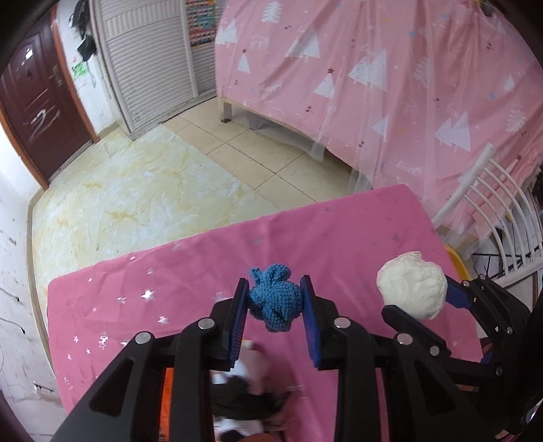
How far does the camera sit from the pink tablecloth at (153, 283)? 19.2 centimetres.
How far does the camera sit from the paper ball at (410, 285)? 12.0 centimetres.
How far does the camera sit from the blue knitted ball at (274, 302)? 9.9 centimetres.
